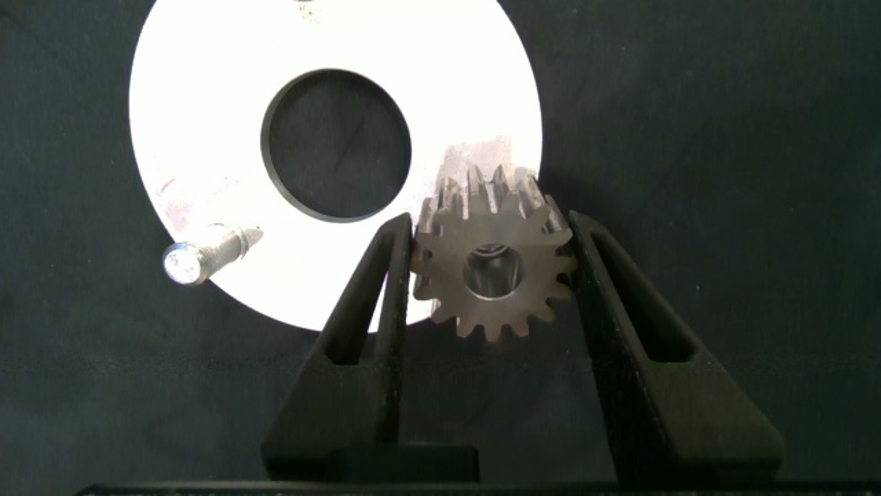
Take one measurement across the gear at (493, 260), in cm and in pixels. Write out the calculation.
Physical size ≈ 3.9 cm
Edges: (483, 328), (506, 181)
Apparent size = √((506 − 483)² + (328 − 181)²) = 149 px
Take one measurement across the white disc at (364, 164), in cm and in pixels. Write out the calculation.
Physical size ≈ 13.6 cm
Edges: (138, 164), (538, 164)
Apparent size = 538 − 138 = 400 px
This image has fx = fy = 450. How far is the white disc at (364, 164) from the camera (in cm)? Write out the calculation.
Depth = focal length × physical size / apparent size = 450 × 13.6 / 400 = 15.3 cm
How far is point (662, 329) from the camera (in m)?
0.085
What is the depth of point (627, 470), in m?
0.078
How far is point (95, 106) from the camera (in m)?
0.155
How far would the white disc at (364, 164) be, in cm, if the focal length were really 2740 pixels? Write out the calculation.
Depth = focal length × physical size / apparent size = 2740 × 13.6 / 400 = 93.2 cm
